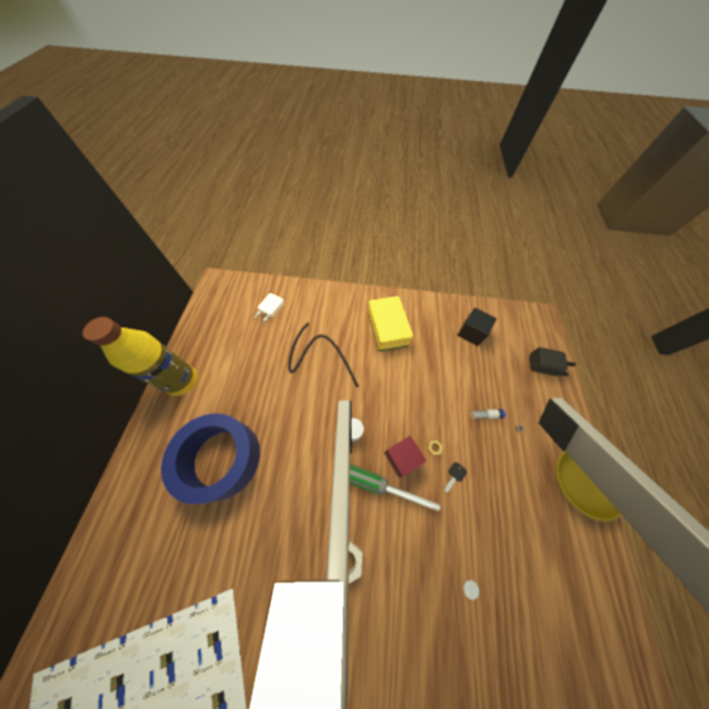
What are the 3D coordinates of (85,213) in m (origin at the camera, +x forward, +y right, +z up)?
(0.389, -0.402, 0.211)

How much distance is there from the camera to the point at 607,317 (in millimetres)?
1628

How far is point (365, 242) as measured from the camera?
1.87 meters

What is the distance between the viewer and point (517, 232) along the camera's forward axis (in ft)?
6.43

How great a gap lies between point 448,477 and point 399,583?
0.14m

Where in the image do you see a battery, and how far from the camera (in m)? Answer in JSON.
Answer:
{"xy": [488, 414], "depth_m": 0.408}

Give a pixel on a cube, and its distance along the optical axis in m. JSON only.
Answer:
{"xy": [404, 456], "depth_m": 0.354}

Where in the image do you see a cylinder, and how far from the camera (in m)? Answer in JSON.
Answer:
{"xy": [356, 429], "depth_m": 0.378}

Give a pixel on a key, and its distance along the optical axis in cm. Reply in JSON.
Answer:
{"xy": [456, 475], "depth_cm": 37.7}

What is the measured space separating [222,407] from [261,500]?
0.508 ft

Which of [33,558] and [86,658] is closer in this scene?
[86,658]

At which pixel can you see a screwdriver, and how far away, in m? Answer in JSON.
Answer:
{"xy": [380, 486], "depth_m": 0.351}

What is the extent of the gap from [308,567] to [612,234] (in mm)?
2855

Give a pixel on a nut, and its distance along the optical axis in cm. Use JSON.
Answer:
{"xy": [438, 446], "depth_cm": 39.0}

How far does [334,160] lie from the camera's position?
2327mm

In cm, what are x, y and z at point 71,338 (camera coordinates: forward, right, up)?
(38.9, -42.3, 2.4)

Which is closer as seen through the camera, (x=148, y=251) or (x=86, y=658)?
(x=86, y=658)

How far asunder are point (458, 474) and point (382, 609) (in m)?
0.19

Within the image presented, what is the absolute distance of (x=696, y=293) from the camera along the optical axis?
1737 millimetres

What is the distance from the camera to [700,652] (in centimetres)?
95.6

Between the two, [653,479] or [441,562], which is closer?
[441,562]

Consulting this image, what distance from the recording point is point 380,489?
351mm

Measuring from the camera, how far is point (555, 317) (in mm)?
513
